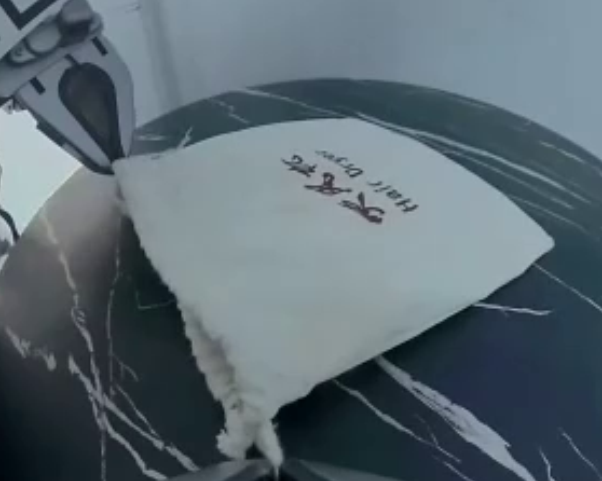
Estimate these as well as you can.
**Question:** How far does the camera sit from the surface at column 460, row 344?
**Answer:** Around 18 cm.

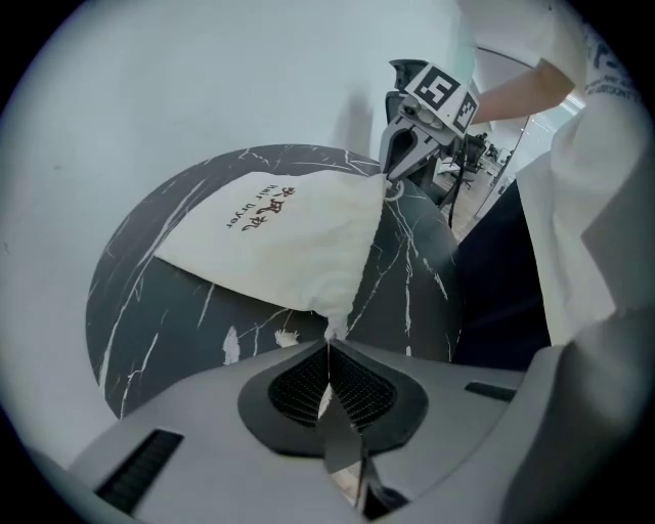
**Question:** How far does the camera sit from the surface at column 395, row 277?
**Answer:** Around 17 cm.

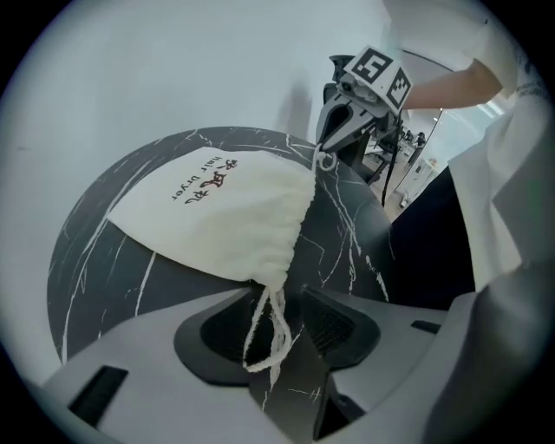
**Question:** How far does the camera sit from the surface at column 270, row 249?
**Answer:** Around 12 cm.

